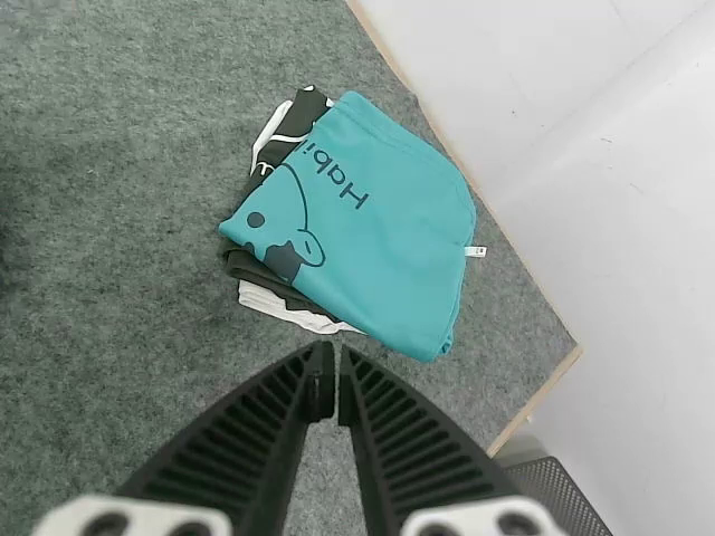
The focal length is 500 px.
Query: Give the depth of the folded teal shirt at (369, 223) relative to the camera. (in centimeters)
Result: It's roughly 32.4 cm from the lens.
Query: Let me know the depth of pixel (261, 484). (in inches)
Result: It's about 3.2 in away.
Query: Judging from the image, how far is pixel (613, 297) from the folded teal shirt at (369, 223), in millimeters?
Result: They're about 298 mm apart.
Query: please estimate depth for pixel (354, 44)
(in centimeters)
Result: Pixel (354, 44) sits about 49.8 cm away.
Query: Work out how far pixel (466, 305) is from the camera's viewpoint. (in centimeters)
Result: About 42.3 cm.
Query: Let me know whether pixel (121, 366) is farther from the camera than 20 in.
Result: No.
